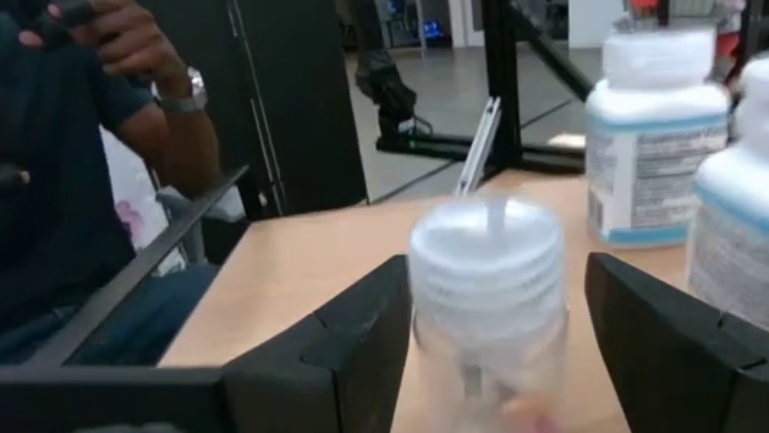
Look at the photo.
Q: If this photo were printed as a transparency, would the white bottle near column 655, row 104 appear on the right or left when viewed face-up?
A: right
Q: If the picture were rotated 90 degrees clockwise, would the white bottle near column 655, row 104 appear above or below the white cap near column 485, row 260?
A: below
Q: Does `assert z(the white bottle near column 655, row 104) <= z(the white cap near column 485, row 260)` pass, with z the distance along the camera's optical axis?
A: no
